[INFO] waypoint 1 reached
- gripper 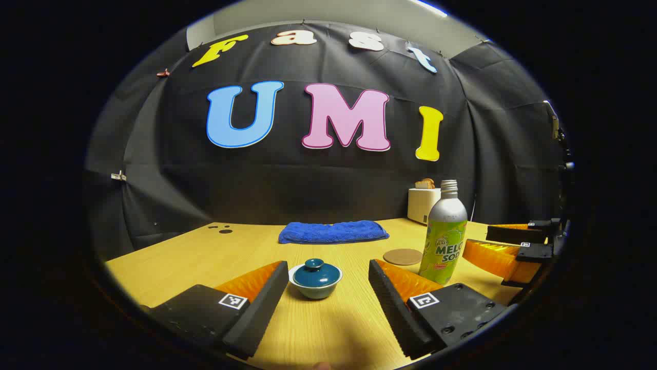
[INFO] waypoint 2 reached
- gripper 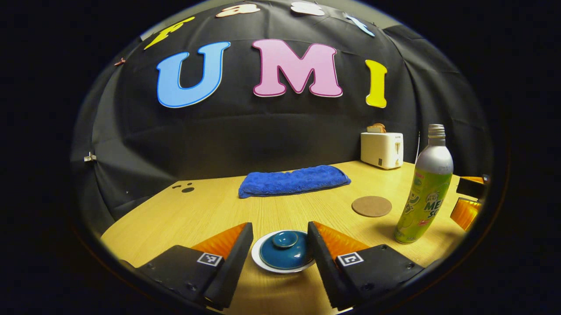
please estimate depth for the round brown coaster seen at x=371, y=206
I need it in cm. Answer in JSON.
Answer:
{"result_cm": 24.5}
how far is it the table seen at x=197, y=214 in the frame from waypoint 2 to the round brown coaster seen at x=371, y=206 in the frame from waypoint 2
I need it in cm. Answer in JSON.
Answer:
{"result_cm": 41.6}
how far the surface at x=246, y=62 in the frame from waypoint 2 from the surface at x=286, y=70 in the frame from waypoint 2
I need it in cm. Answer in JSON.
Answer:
{"result_cm": 15.7}
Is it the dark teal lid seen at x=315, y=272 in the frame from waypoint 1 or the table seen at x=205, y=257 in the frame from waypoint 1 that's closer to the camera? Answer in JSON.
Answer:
{"result": "dark teal lid"}
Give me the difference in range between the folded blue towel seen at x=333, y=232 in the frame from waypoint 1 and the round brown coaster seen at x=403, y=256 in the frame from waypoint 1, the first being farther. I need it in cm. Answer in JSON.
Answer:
{"result_cm": 19.4}
